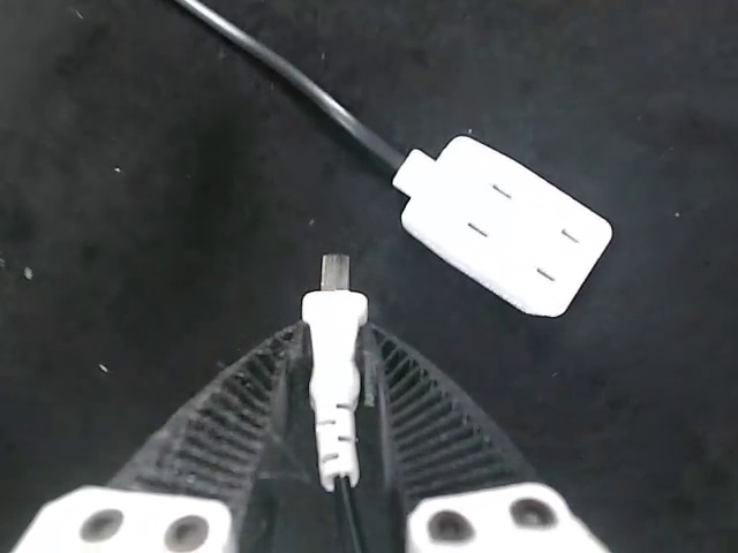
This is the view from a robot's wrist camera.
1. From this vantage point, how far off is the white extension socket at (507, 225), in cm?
Around 13.5 centimeters
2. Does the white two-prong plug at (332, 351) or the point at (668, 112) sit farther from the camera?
The point at (668, 112)
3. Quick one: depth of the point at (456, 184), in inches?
Around 5.4 inches
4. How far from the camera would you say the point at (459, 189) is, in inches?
Around 5.4 inches
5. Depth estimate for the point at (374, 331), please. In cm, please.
Around 12.7 centimeters
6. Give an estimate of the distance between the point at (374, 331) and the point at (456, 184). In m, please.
Around 0.044 meters
